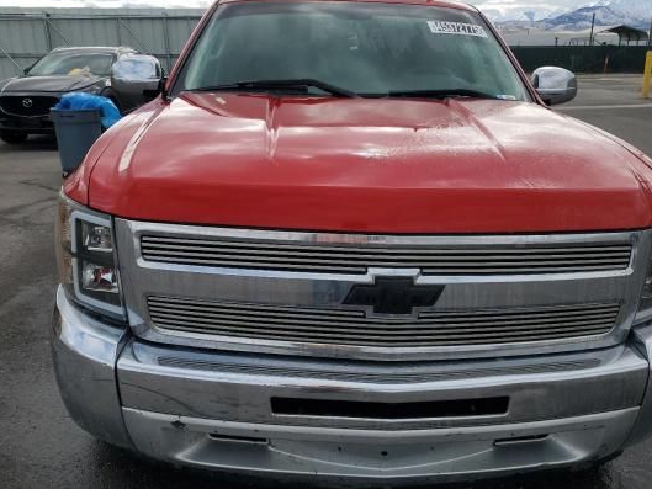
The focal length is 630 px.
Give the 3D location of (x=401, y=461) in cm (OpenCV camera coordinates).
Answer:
(22, 62, 180)

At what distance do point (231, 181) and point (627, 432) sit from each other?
1.40m

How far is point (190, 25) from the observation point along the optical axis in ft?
60.2

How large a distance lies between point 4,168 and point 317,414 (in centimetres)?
827

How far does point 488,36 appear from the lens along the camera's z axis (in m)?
3.46

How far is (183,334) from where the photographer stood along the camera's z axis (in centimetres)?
183

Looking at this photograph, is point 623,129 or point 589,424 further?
point 623,129

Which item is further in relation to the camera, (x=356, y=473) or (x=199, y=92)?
(x=199, y=92)

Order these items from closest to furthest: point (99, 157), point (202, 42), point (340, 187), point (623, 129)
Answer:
point (340, 187) < point (99, 157) < point (202, 42) < point (623, 129)

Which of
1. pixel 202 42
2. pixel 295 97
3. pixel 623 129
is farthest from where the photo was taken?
pixel 623 129

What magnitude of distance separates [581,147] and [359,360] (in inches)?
40.8

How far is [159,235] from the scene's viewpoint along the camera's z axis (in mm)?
1737

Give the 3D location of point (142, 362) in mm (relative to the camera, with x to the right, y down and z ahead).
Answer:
(-510, 329, 1777)

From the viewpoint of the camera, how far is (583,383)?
5.79 feet

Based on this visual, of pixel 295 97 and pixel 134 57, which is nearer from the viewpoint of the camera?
pixel 295 97

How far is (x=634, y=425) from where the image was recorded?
6.15 feet

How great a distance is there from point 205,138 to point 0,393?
70.8 inches

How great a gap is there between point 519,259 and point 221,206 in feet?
2.71

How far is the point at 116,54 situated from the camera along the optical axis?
1079 centimetres

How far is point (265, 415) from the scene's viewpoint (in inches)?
68.2

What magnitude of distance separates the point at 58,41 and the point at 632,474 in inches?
749

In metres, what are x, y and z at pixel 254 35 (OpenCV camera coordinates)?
(-0.36, -1.05, 3.19)

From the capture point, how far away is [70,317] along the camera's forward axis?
76.2 inches
